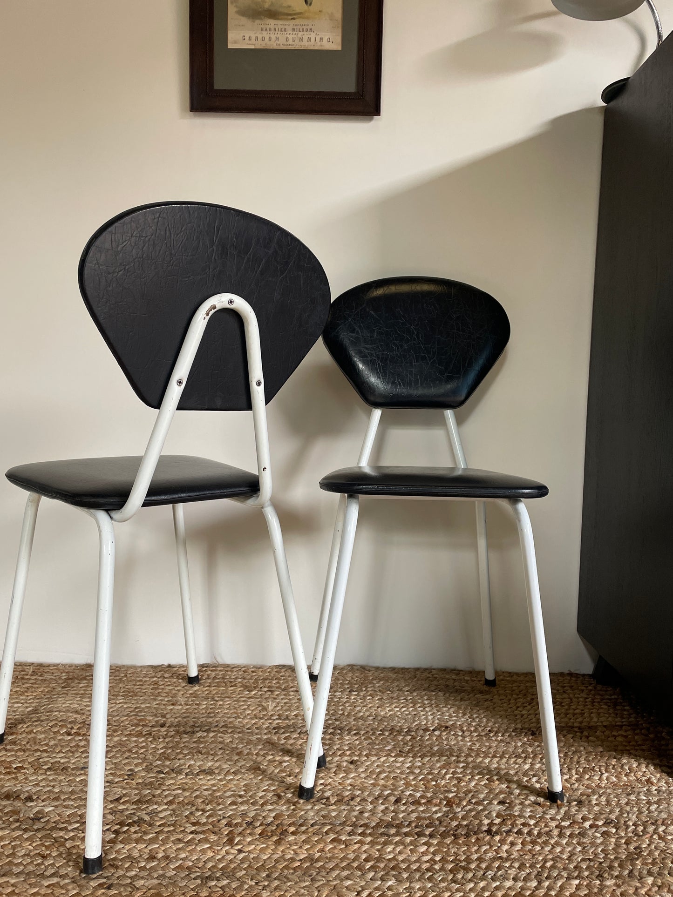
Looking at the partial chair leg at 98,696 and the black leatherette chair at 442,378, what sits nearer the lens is the partial chair leg.
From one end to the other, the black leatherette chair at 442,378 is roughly 0.94 metres.
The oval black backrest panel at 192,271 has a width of 0.31 metres.
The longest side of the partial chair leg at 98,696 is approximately 0.44 metres.
